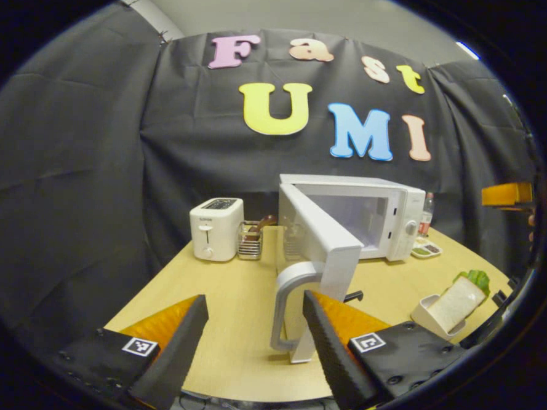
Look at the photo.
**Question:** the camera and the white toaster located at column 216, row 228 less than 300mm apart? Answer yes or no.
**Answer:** No

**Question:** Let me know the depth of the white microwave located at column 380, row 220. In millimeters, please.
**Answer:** 559

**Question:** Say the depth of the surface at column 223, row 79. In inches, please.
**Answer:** 31.7

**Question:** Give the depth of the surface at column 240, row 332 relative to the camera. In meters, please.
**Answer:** 0.302

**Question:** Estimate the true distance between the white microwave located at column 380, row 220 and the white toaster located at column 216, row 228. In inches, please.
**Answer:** 20.1

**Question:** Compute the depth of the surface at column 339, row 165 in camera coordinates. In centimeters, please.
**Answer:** 92.5

